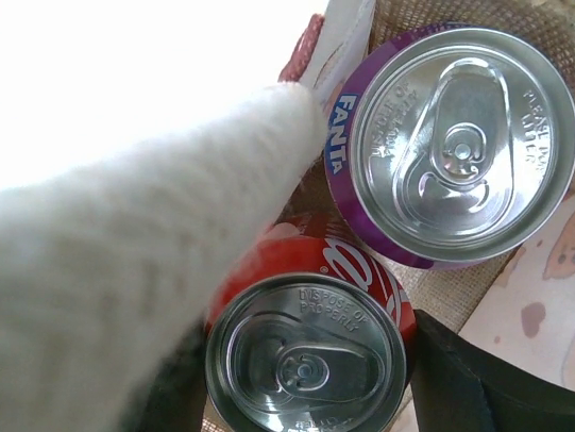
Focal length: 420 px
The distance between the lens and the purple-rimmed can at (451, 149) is 101 mm.
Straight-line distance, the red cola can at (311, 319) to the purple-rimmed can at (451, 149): 56 mm.
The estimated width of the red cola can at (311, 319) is 62 mm.
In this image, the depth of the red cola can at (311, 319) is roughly 111 mm.
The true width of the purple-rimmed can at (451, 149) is 60 mm.
